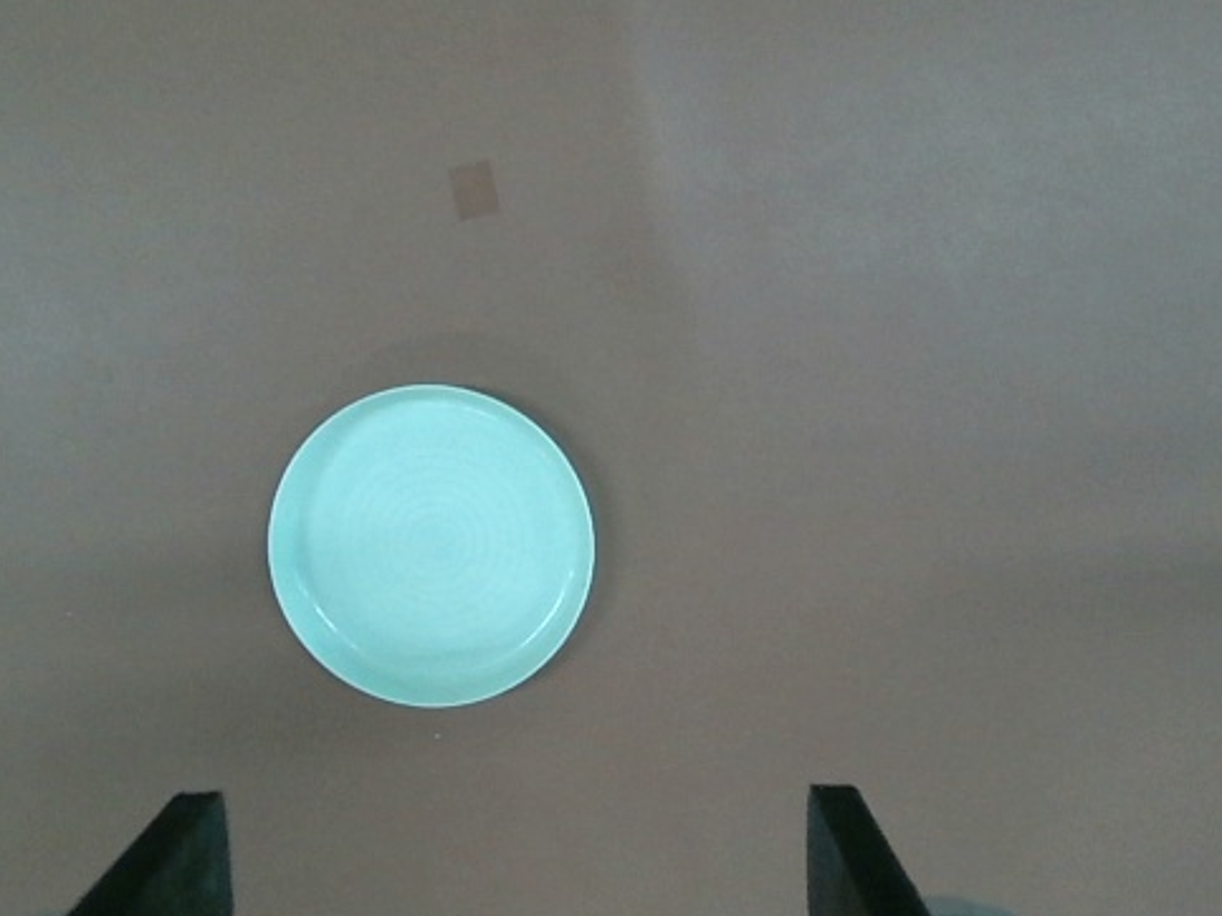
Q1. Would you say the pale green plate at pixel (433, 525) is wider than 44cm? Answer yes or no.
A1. no

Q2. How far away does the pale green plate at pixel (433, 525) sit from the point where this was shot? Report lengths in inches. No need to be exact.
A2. 22

